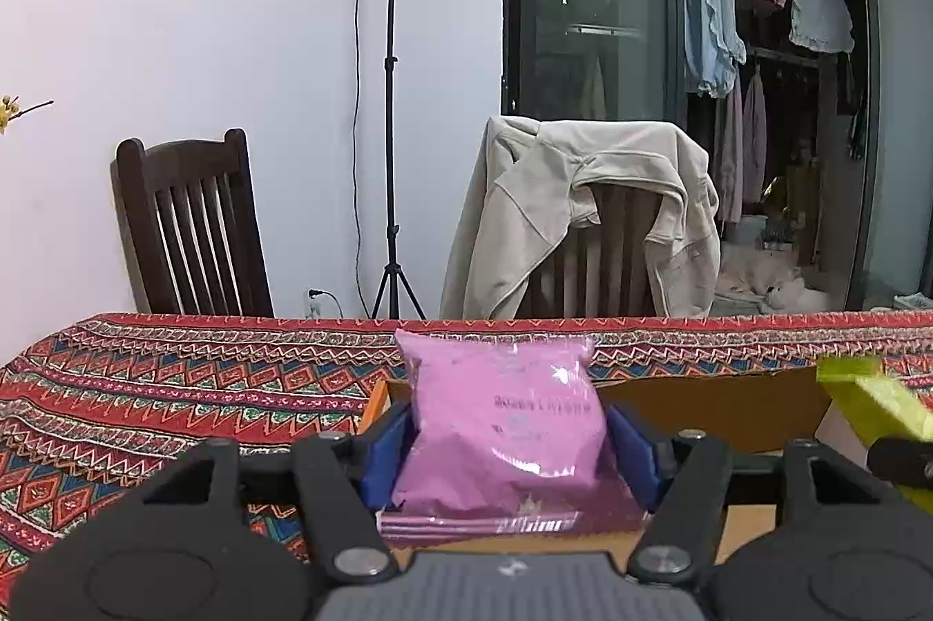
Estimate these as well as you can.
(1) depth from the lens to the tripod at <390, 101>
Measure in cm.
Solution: 155.2 cm, roughly.
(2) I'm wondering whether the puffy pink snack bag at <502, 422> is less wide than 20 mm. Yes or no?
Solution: No.
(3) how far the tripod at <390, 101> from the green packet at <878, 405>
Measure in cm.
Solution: Straight line: 161.9 cm.
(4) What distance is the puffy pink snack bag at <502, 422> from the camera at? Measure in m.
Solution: Roughly 0.130 m.
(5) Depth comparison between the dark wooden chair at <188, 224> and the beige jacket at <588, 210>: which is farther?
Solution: The beige jacket, I'd say.
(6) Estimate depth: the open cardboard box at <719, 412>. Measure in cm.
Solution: 31.1 cm or so.
